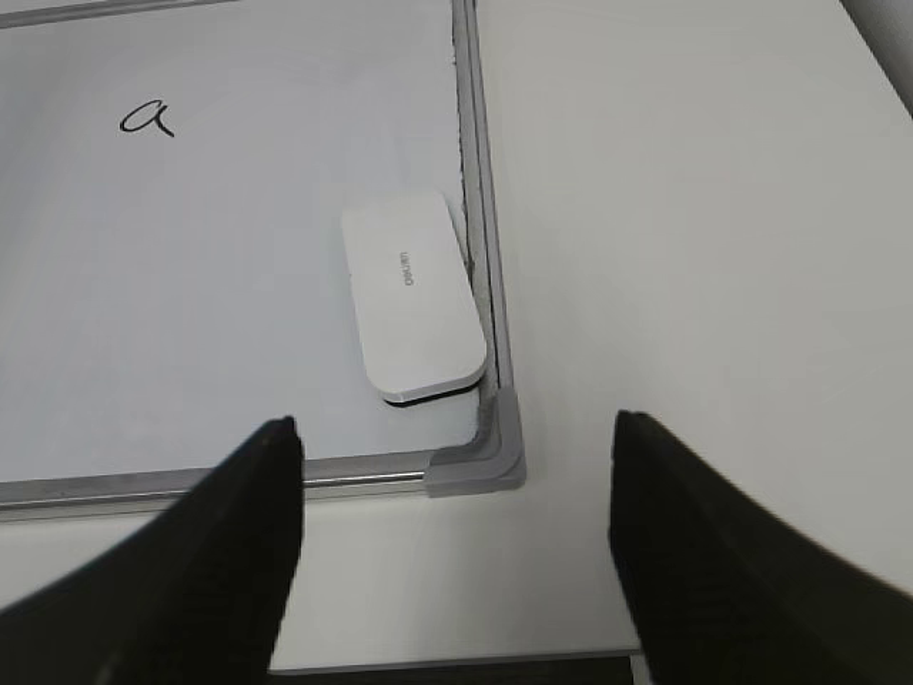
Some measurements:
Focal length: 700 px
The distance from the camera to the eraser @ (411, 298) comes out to 382 mm.
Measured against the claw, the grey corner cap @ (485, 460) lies right.
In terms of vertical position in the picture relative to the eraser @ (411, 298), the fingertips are further down.
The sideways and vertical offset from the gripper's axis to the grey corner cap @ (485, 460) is 18 mm right and 124 mm down.
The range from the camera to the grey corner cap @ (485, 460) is 329 mm.
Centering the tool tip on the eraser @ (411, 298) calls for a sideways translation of 18 mm left.
